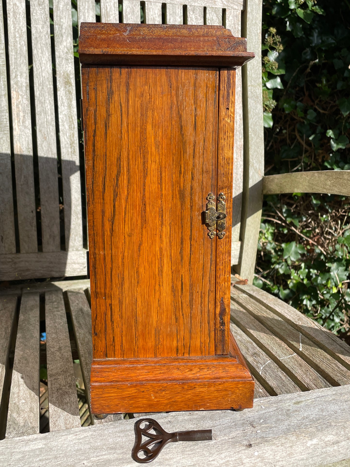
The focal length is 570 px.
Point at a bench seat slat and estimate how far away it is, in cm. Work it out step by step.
Location: (25, 371)
Edges: (21, 435), (30, 292)
Apparent span = sqrt((30 - 21)^2 + (435 - 292)^2) = 143 px
True span ≈ 16.6 cm
Distance = focal length * true span / apparent span = 570 * 16.6 / 143 = 66.2 cm
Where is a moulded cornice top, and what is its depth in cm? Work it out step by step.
Location: (160, 45)
Edges: (79, 42), (253, 53)
Apparent span = sqrt((253 - 79)^2 + (53 - 42)^2) = 174 px
True span ≈ 16.3 cm
Distance = focal length * true span / apparent span = 570 * 16.3 / 174 = 53.4 cm
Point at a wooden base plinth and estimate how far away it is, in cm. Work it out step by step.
Location: (170, 384)
Edges: (92, 385), (253, 383)
Apparent span = sqrt((253 - 92)^2 + (385 - 383)^2) = 161 px
True span ≈ 16.6 cm
Distance = focal length * true span / apparent span = 570 * 16.6 / 161 = 58.8 cm
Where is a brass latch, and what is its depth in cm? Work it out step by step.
Location: (215, 216)
Edges: (212, 193), (213, 237)
Apparent span = sqrt((213 - 212)^2 + (237 - 193)^2) = 44 px
True span ≈ 4.5 cm
Distance = focal length * true span / apparent span = 570 * 4.5 / 44 = 58.3 cm
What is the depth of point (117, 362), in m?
0.593
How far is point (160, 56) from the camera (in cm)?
53.1
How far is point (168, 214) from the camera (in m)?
0.572
